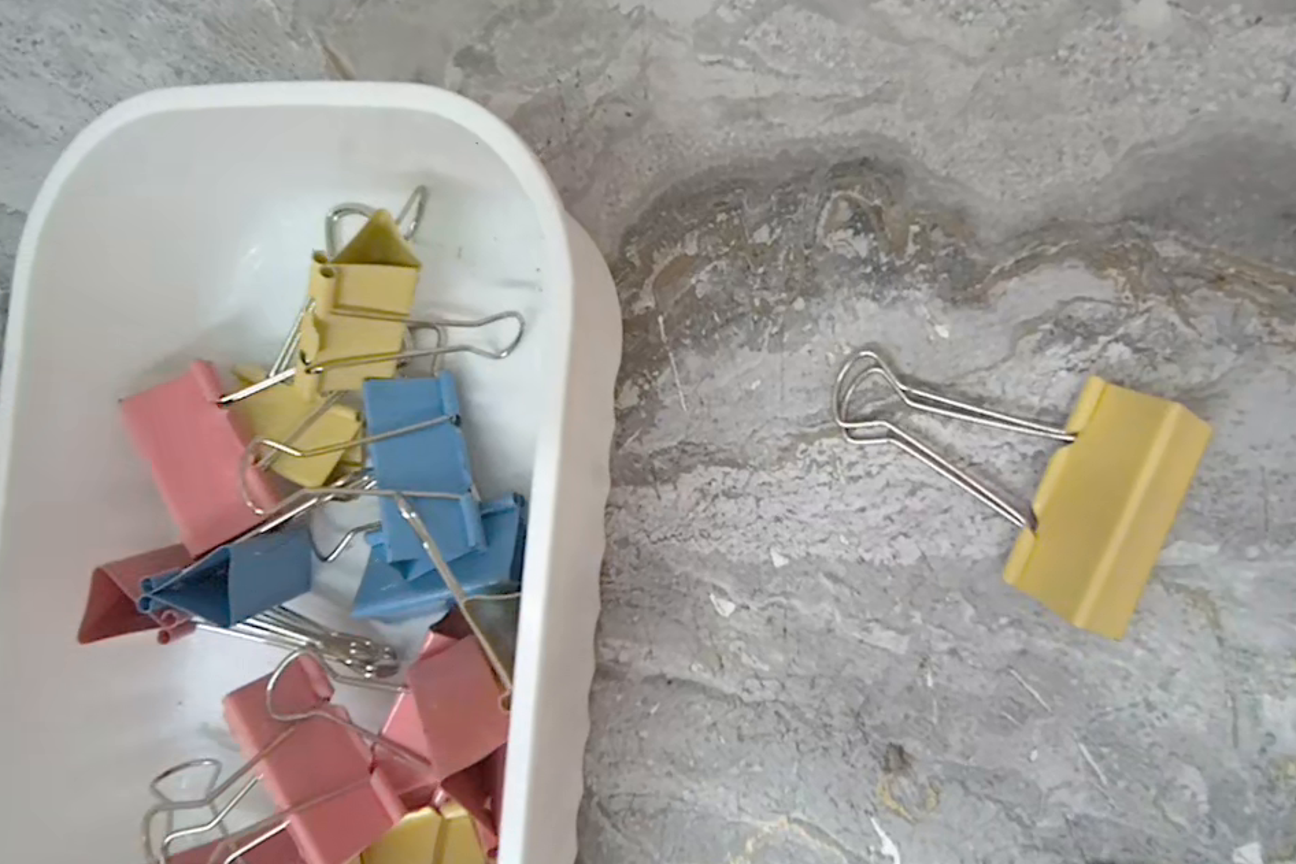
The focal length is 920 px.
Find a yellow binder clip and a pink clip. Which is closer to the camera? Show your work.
Yellow binder clip: pixel (1119, 475), depth ≈ 20.8 cm
Pink clip: pixel (188, 434), depth ≈ 26.4 cm
Depths: 20.8 < 26.4
Closer: yellow binder clip
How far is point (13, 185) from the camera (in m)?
0.339
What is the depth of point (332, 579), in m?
0.282
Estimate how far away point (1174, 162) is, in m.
0.223
